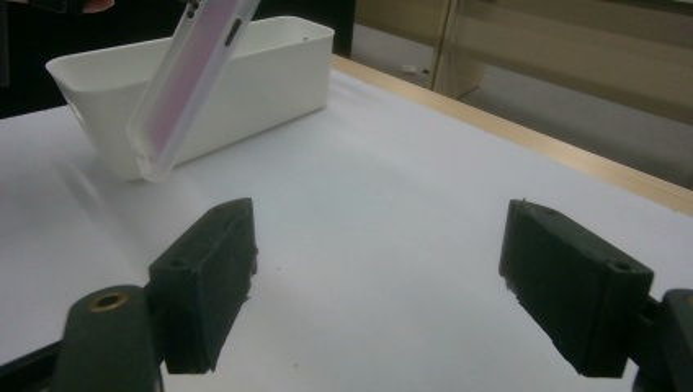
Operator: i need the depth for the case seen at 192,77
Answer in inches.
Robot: 8.2 in
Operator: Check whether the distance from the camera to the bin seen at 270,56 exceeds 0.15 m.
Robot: yep
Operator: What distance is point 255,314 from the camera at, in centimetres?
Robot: 24.0 cm
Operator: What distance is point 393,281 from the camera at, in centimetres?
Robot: 26.5 cm
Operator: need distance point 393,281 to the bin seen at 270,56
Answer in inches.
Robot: 10.0 in
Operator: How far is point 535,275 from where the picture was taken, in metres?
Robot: 0.084 m
